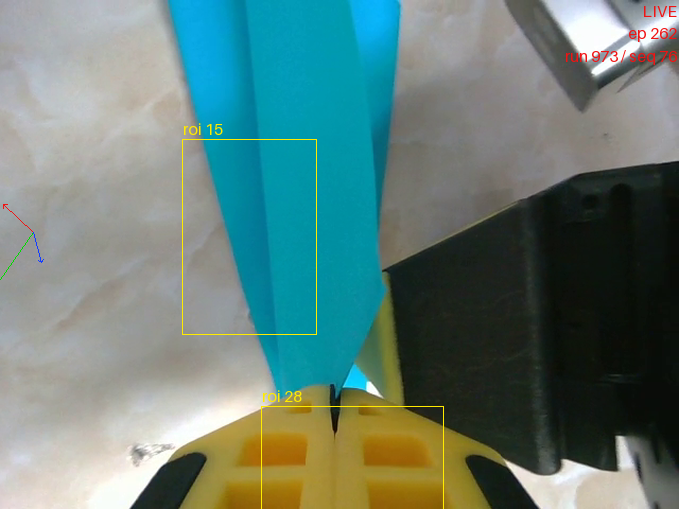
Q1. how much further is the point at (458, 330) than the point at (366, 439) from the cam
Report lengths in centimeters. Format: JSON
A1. {"result_cm": 2}

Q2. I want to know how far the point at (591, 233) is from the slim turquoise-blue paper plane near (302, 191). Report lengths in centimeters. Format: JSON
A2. {"result_cm": 7}

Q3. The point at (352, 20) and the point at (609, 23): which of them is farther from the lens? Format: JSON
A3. {"result": "point at (352, 20)"}

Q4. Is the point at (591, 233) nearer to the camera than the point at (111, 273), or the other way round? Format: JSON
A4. {"result": "point at (591, 233)"}

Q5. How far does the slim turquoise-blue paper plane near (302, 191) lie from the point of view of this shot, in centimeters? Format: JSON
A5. {"result_cm": 12}

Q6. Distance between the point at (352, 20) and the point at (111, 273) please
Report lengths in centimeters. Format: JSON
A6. {"result_cm": 11}

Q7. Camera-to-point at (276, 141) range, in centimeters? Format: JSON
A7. {"result_cm": 12}

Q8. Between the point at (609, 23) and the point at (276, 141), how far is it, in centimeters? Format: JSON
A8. {"result_cm": 8}

